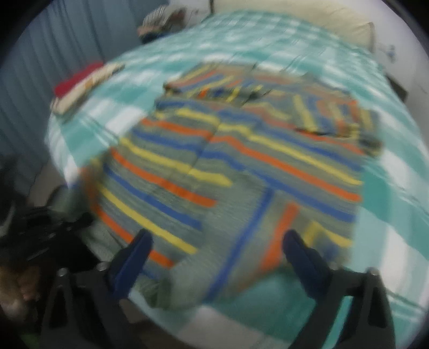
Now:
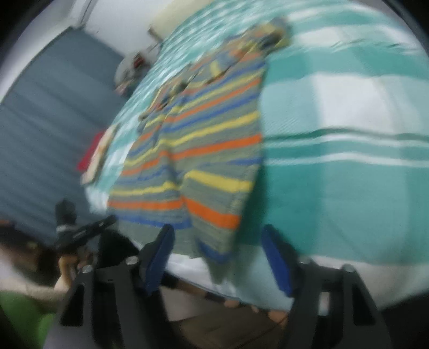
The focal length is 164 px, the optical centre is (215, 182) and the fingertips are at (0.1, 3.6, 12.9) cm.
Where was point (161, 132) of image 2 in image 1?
[220, 156]
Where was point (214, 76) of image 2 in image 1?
[308, 129]
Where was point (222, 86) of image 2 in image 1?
[318, 156]
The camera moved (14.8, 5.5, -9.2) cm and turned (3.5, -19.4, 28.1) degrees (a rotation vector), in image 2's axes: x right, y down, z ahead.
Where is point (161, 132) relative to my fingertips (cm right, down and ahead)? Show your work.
Same point in image 1: (220, 156)
Lens distortion: small
Corrected for the turn = (220, 156) rotated by (-3.5, 19.4, -28.1) degrees = (264, 152)
Disparity in x = 264 - 161 = 103 px
Pixels from centre = 264 - 215 = 49 px
Depth = (focal length * move right - pixels from centre * move ahead) / disparity = (164 * 14.8 - 49 * (-9.2)) / 103 = (2427.2 - (-450.8)) / 103 = 2878 / 103 = 27.9 cm
Right of the camera ~ -10.0 cm
Down from the camera ~ -9.2 cm
Offset = (right, down, depth) - fingertips = (-10.0, -9.2, 27.9) - (0.1, 3.6, 12.9) = (-10.1, -12.8, 15.0) cm
Would the fingertips close on that exact spot? no
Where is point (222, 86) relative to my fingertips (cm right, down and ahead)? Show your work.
Same point in image 1: (318, 156)
Lens distortion: too large to triangulate
Depth by eye ~ 22.6 cm
Right of the camera ~ 1.0 cm
Down from the camera ~ -15.2 cm
Offset = (right, down, depth) - fingertips = (1.0, -15.2, 22.6) - (0.1, 3.6, 12.9) = (0.9, -18.8, 9.7) cm
Would the fingertips close on that exact spot? no
